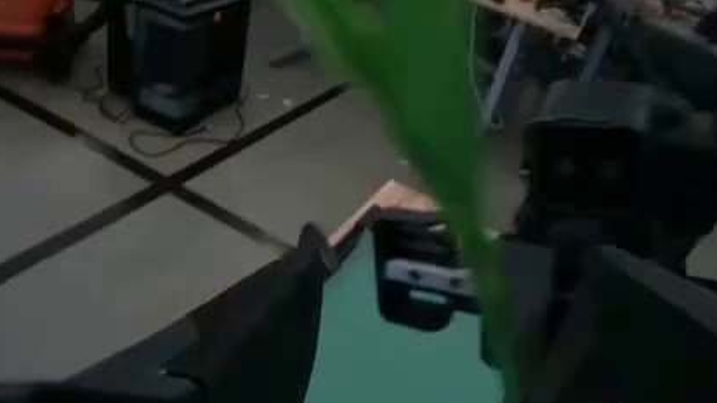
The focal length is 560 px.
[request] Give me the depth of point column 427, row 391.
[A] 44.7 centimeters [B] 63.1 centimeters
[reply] [B]
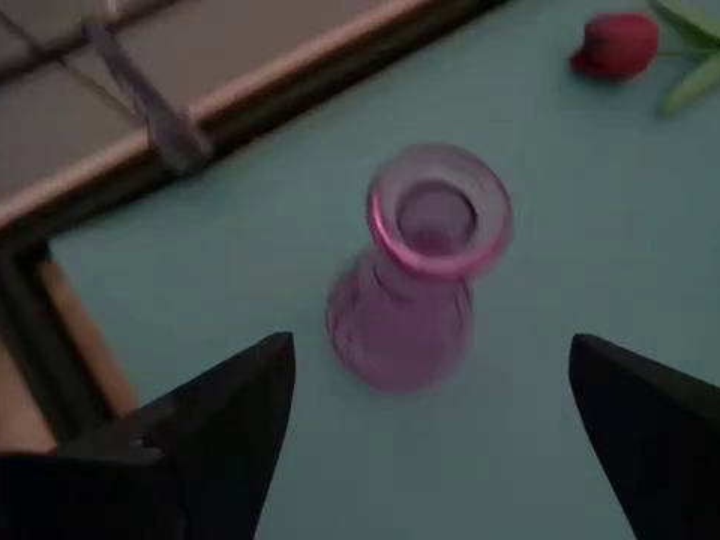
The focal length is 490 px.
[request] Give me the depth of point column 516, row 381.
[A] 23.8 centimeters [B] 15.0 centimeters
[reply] [A]
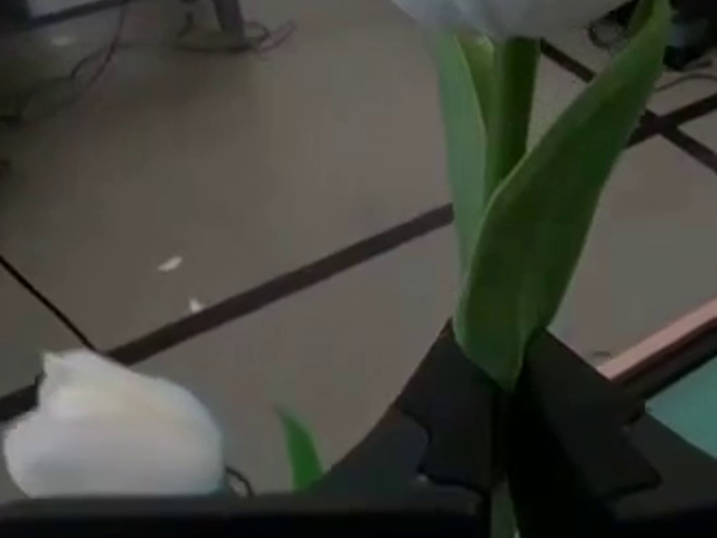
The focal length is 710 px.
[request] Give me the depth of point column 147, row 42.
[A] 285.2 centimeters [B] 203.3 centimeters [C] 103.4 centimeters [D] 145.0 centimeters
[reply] [A]
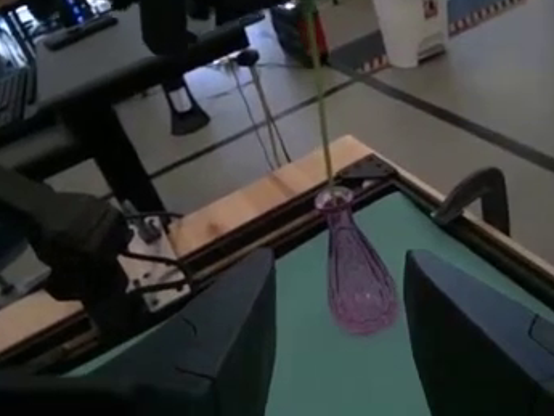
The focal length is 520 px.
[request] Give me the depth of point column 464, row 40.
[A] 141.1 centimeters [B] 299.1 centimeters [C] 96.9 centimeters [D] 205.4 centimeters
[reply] [B]
